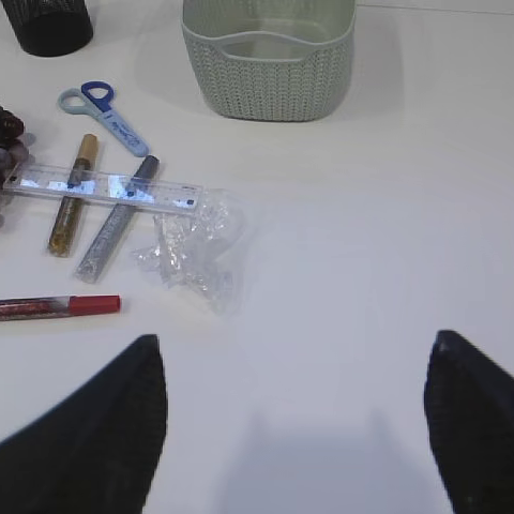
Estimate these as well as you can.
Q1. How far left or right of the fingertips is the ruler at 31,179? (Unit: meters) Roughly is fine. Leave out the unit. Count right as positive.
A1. -0.21

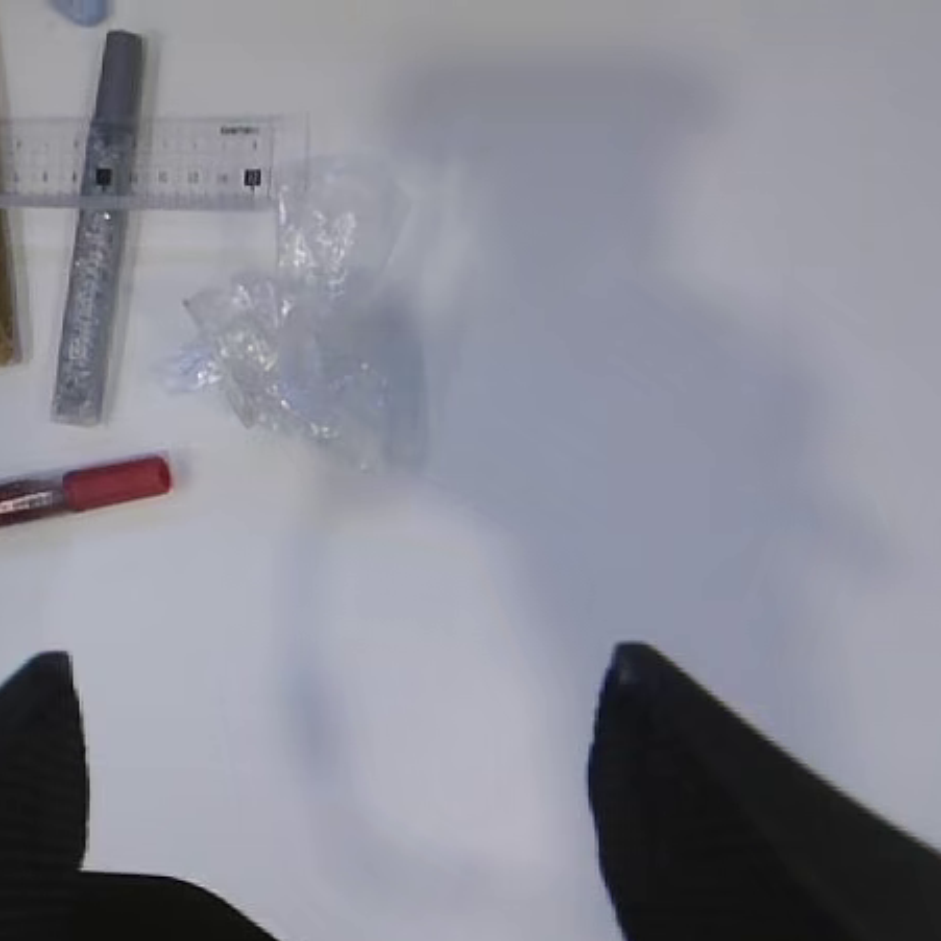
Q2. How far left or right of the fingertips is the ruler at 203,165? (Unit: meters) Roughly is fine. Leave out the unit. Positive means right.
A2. -0.04

